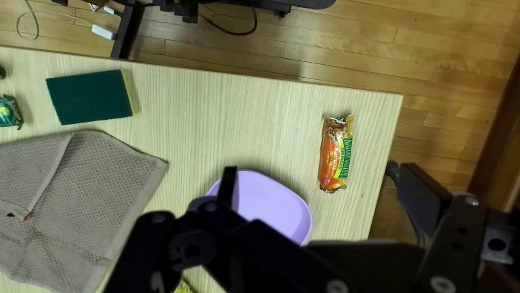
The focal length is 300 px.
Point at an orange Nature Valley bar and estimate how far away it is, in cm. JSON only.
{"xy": [335, 156], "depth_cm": 45.7}
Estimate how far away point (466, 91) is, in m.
1.172
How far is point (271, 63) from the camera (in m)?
1.138
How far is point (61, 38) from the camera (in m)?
1.109
